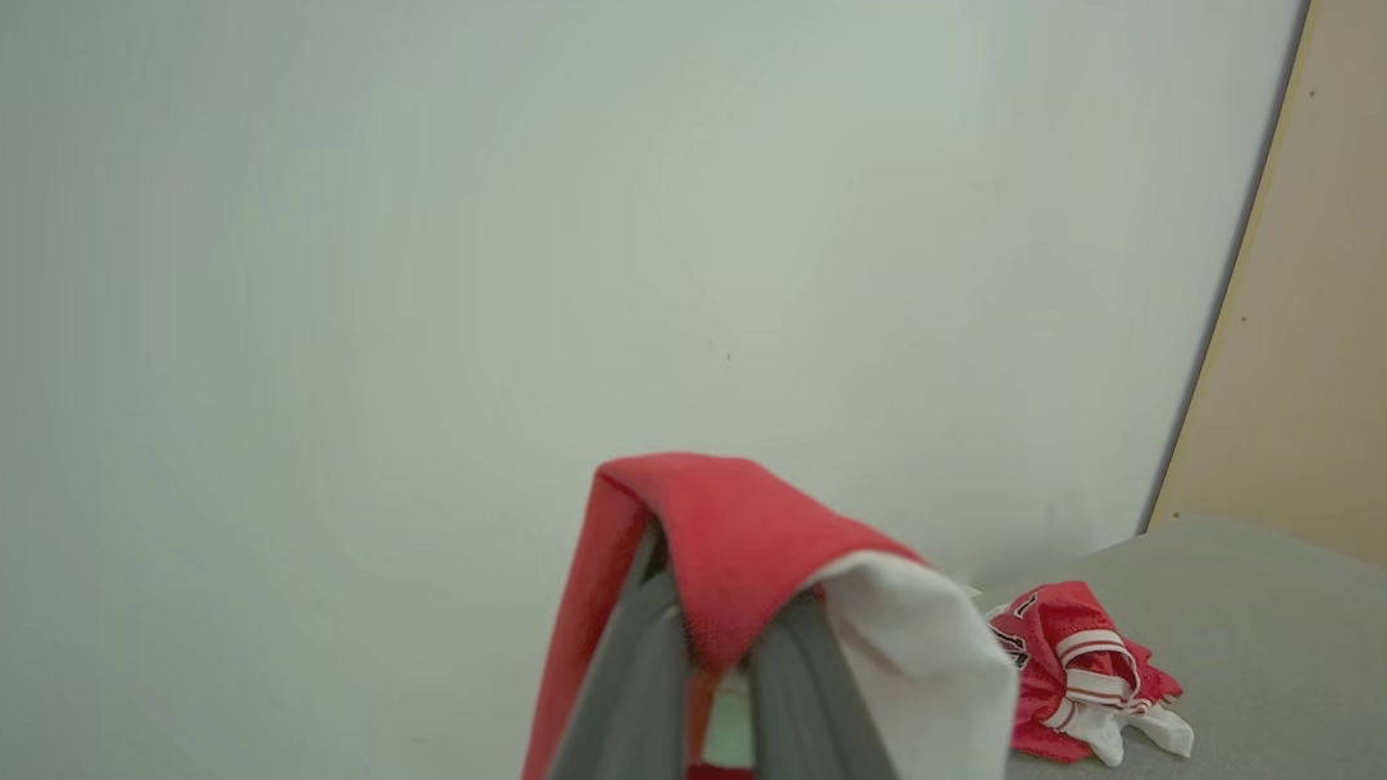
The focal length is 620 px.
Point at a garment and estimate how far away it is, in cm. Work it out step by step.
Position in the image: (1094, 692)
Edge pixels: (1073, 582), (1107, 763)
Apparent span = √((1107 - 1073)² + (763 - 582)²) = 184 px
Real span ≈ 14.8 cm
Distance from the camera = focal length × real span / apparent span = 620 × 14.8 / 184 = 49.9 cm
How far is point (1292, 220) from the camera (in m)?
1.266
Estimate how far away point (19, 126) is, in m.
0.360
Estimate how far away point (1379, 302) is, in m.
1.177
